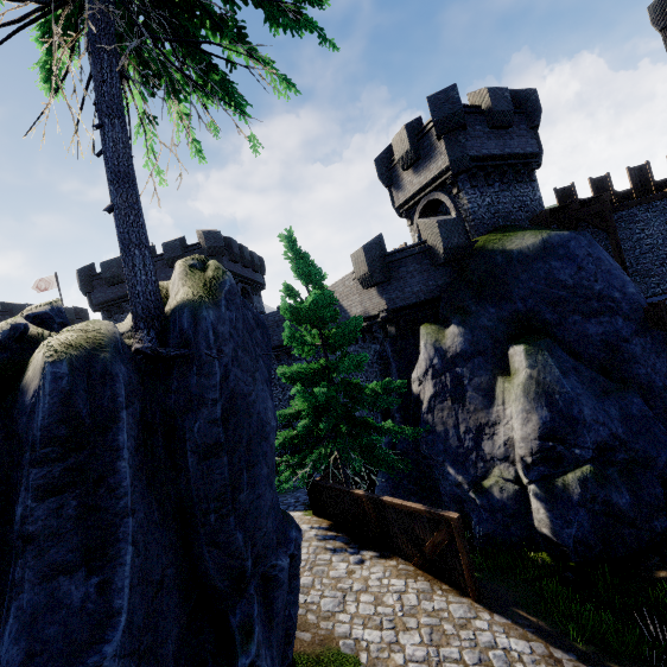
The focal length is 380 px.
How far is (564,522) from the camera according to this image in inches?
431

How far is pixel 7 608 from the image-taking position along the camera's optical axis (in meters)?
1.94

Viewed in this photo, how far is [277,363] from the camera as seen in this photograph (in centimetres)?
2930

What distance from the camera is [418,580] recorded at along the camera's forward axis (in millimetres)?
9184

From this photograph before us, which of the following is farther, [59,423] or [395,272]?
[395,272]

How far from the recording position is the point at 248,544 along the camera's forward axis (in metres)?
3.17

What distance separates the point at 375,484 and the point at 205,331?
58.8ft

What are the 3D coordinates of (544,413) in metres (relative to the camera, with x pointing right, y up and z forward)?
(6.65, -2.53, 12.06)

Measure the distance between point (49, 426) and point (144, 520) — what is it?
33.3 inches

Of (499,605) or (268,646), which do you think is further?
(499,605)

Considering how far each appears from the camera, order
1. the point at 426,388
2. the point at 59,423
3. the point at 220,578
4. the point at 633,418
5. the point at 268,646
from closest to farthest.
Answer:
1. the point at 59,423
2. the point at 220,578
3. the point at 268,646
4. the point at 633,418
5. the point at 426,388

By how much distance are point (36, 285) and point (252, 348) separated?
47056mm

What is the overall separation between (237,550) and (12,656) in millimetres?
1489

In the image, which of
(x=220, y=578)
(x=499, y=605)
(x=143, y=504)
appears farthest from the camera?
(x=499, y=605)

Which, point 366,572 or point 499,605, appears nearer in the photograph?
point 499,605

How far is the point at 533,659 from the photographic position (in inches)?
279

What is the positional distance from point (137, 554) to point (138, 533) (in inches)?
4.6

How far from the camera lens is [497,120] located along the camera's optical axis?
1806cm

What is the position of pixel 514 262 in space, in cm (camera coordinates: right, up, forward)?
(737, 288, 1557)

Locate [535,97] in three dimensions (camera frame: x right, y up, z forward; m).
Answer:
(10.10, 11.77, 19.10)

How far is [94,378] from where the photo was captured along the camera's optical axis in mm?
2534

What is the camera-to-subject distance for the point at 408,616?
8124 mm

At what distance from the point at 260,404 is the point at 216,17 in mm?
5426
